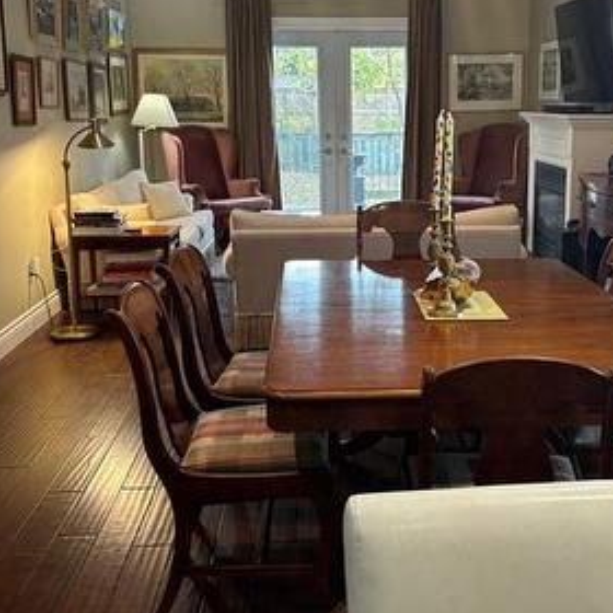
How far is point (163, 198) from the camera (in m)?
5.84
